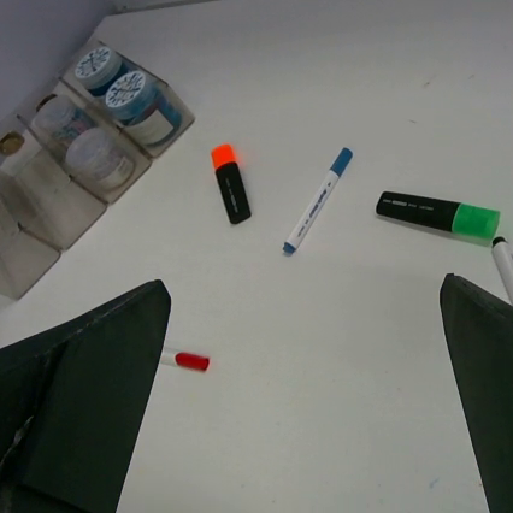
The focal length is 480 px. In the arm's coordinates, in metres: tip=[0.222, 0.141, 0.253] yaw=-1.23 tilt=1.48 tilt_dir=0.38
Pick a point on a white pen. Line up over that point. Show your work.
White pen: pixel (295, 239)
Where the gripper would land: (436, 433)
Offset right in the image ≈ -0.104 m
Offset up in the image ≈ 0.176 m
Image right, in the arm's axes = (cos(yaw), sin(yaw)) = (cos(-1.23), sin(-1.23)) = (0.334, -0.942)
Image up, in the arm's axes = (-sin(yaw), cos(yaw)) = (0.942, 0.334)
Move = offset right · image right + offset up · image up = -0.104 · (0.334, -0.942) + 0.176 · (0.942, 0.334) = (0.131, 0.157) m
Goal = tip + move = (0.222, 0.141) + (0.131, 0.157) = (0.353, 0.298) m
Distance to move = √(0.131² + 0.157²) = 0.204 m
Already lined up (within 0.02 m)? 0.204 ≥ 0.02, so no
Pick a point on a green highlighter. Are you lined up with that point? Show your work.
Green highlighter: pixel (442, 214)
Where the gripper would land: (436, 433)
Offset right in the image ≈ 0.032 m
Offset up in the image ≈ 0.162 m
Image right, in the arm's axes = (cos(yaw), sin(yaw)) = (cos(-1.23), sin(-1.23)) = (0.334, -0.942)
Image up, in the arm's axes = (-sin(yaw), cos(yaw)) = (0.942, 0.334)
Move = offset right · image right + offset up · image up = 0.032 · (0.334, -0.942) + 0.162 · (0.942, 0.334) = (0.163, 0.024) m
Goal = tip + move = (0.222, 0.141) + (0.163, 0.024) = (0.385, 0.165) m
Distance to move = √(0.163² + 0.024²) = 0.165 m
Lined up (within 0.02 m)? 0.165 ≥ 0.02, so no
